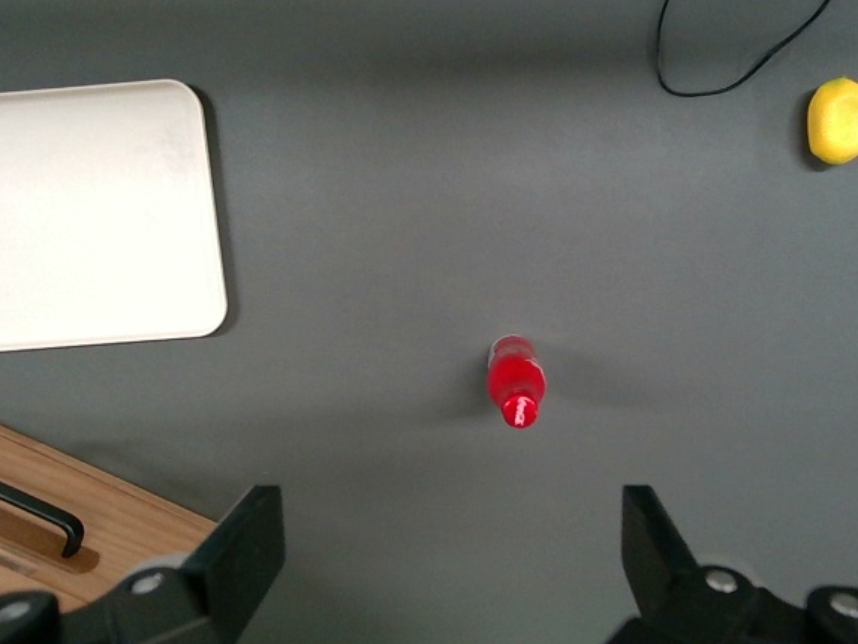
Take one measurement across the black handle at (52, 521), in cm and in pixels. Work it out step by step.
Physical span ≈ 8.5 cm
Edge pixels: (11, 485), (79, 546)
Span in pixels = sqrt((79 - 11)^2 + (546 - 485)^2) = 91 px
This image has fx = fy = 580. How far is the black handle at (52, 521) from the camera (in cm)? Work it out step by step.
Distance from the camera = focal length * physical span / span in pixels = 580 * 8.5 / 91 = 54.2 cm
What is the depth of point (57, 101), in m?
0.595
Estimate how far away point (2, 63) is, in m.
0.590
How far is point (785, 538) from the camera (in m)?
0.647
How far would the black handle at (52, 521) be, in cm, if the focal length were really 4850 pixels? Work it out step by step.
Distance from the camera = focal length * physical span / span in pixels = 4850 * 8.5 / 91 = 453.0 cm
